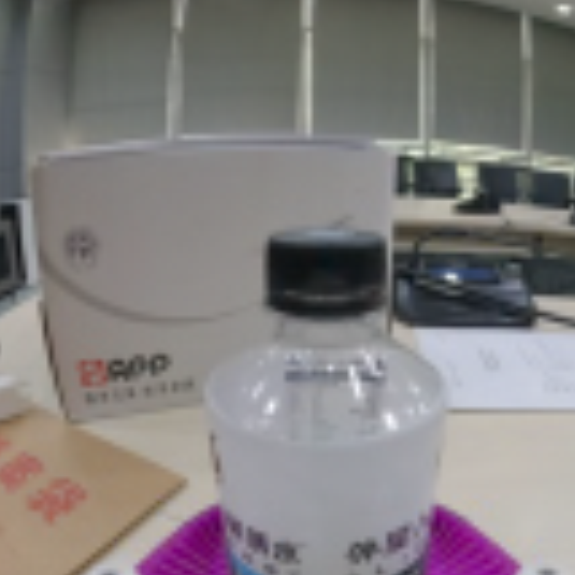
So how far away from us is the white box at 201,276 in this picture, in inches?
14.9
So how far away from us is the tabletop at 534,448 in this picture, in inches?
12.7
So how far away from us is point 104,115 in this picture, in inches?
183.4
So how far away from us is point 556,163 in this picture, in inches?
199.6
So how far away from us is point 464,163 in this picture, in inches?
195.4
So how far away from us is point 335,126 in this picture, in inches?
194.1
